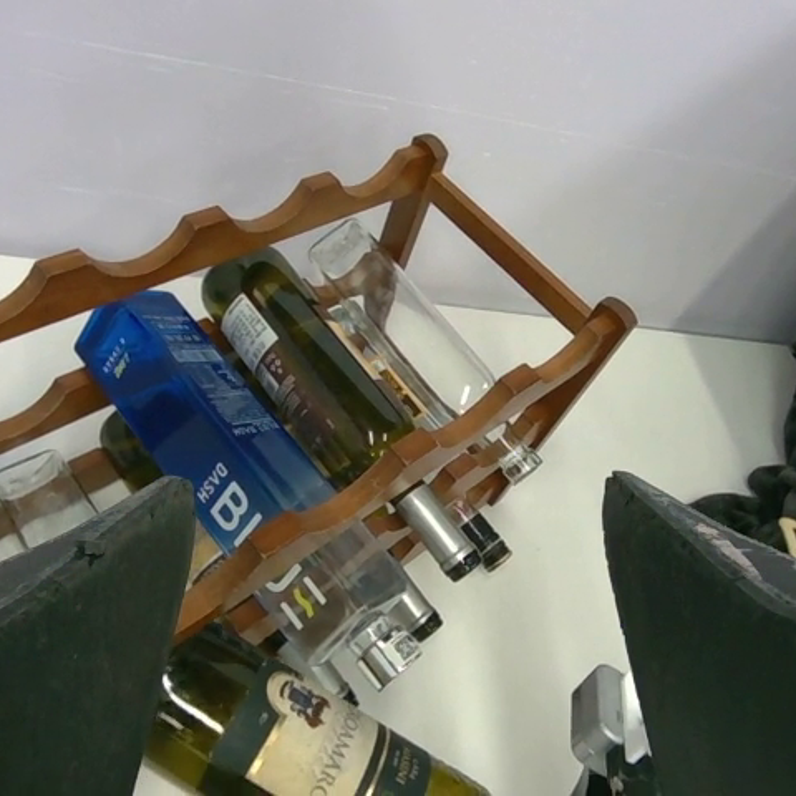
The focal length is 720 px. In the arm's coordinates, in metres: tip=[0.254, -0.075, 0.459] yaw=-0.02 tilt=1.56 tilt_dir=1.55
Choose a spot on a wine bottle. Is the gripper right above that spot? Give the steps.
Wine bottle: pixel (256, 733)
Where the gripper would land: (262, 756)
Error right in the image ≈ -0.004 m
Error up in the image ≈ 0.009 m
Image right, in the arm's axes = (cos(yaw), sin(yaw)) = (cos(-0.02), sin(-0.02)) = (1.000, -0.020)
Image up, in the arm's axes = (-sin(yaw), cos(yaw)) = (0.020, 1.000)
Move = error right × image right + error up × image up = -0.004 × (1.000, -0.020) + 0.009 × (0.020, 1.000) = (-0.004, 0.009) m
Goal = tip + move = (0.254, -0.075) + (-0.004, 0.009) = (0.250, -0.066) m
Length of the move = √((-0.004)² + 0.009²) = 0.010 m
Lined up (within 0.02 m)? 0.010 < 0.02, so yes
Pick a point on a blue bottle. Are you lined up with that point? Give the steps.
Blue bottle: pixel (216, 440)
Where the gripper would land: (262, 756)
Error right in the image ≈ -0.047 m
Error up in the image ≈ 0.173 m
Image right, in the arm's axes = (cos(yaw), sin(yaw)) = (cos(-0.02), sin(-0.02)) = (1.000, -0.020)
Image up, in the arm's axes = (-sin(yaw), cos(yaw)) = (0.020, 1.000)
Move = error right × image right + error up × image up = -0.047 × (1.000, -0.020) + 0.173 × (0.020, 1.000) = (-0.044, 0.174) m
Goal = tip + move = (0.254, -0.075) + (-0.044, 0.174) = (0.210, 0.099) m
Length of the move = √((-0.044)² + 0.174²) = 0.179 m
Lined up (within 0.02 m)? 0.179 ≥ 0.02, so no
